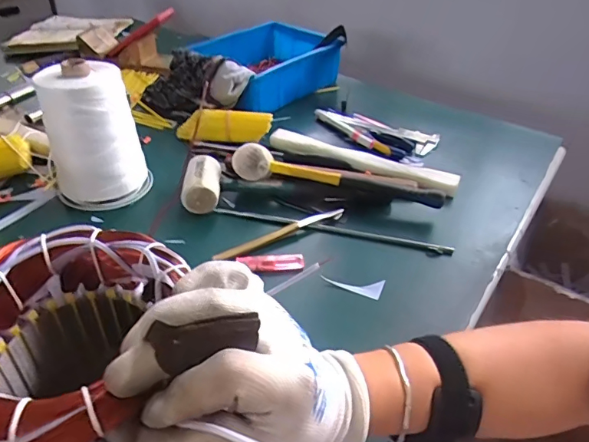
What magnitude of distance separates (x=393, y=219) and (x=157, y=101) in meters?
0.525

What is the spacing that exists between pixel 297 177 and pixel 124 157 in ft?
0.759

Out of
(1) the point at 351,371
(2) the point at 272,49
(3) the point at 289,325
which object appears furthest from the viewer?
(2) the point at 272,49

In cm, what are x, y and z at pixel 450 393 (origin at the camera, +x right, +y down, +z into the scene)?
(9.9, 10.9, 29.5)

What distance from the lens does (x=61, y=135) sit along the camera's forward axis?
1.902 feet

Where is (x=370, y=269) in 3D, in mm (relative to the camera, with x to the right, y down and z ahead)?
(89, 57, 545)

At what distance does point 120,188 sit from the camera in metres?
0.631

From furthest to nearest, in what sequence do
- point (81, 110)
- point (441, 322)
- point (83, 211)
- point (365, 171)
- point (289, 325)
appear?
point (365, 171) → point (83, 211) → point (81, 110) → point (441, 322) → point (289, 325)

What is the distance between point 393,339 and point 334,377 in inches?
9.54

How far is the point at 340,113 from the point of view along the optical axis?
2.866 ft

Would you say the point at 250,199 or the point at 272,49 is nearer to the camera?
the point at 250,199

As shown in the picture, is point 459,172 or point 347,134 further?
point 347,134

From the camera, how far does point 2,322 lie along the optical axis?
0.272 meters

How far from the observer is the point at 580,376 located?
31.0 centimetres

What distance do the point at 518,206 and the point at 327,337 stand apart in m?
0.377

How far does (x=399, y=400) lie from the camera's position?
283 mm

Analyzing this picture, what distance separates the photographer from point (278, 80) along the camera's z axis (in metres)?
0.889

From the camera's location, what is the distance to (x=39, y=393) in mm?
305

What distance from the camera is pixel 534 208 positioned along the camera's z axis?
682mm

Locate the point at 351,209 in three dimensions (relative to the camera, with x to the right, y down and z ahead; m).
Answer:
(0.078, -0.016, 0.634)

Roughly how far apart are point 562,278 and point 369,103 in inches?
31.48

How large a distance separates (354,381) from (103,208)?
0.454 metres

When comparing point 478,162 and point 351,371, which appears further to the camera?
point 478,162
